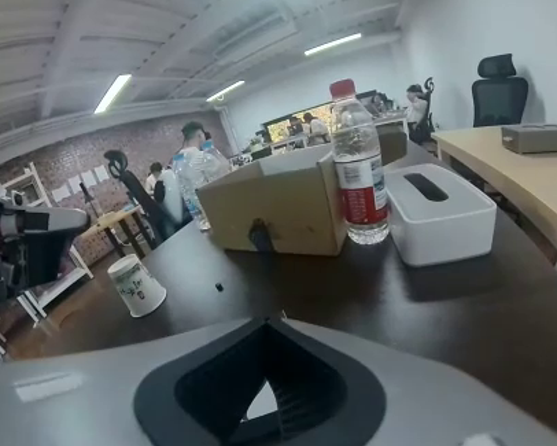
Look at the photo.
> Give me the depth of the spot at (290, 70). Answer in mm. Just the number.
3955
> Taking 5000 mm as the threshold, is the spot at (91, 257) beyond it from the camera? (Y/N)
N
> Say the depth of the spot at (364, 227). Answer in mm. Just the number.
259
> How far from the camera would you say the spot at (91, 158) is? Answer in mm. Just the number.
2764
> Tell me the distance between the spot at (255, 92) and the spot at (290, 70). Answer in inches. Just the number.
37.8
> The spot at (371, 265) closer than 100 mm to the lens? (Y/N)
N
